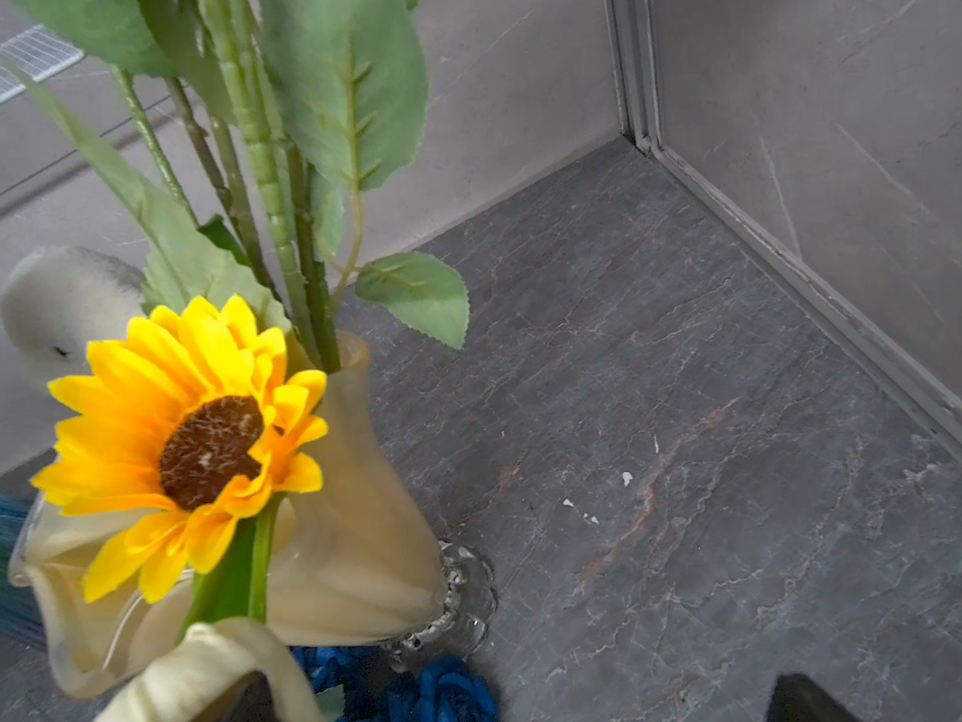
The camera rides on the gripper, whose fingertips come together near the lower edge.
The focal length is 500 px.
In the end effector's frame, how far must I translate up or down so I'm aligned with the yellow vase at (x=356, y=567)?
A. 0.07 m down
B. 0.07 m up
A. 0.07 m down
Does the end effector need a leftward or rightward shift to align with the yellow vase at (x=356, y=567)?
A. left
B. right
A. left
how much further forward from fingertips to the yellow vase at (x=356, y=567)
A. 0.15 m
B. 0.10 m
B. 0.10 m
